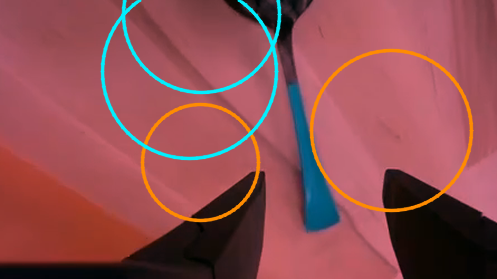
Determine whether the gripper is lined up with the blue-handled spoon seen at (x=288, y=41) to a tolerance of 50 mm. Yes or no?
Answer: yes
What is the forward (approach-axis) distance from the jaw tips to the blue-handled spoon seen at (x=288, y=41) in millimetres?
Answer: Close to 52 mm.
